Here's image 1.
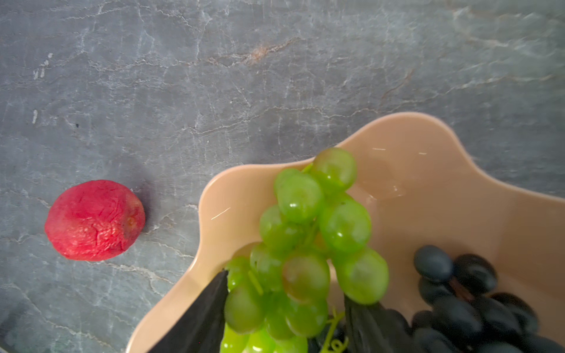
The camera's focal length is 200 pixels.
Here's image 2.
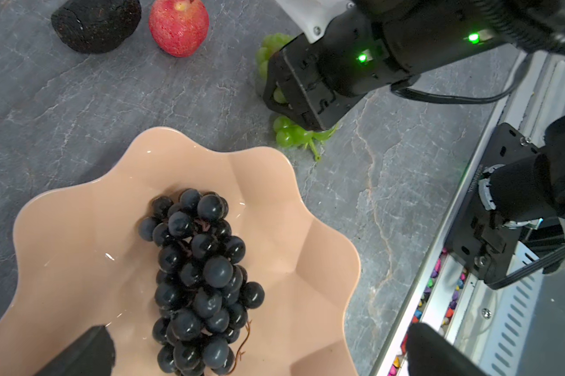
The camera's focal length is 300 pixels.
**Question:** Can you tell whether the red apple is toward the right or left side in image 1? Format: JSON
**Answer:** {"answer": "left"}

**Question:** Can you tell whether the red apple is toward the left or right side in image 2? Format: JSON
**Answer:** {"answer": "left"}

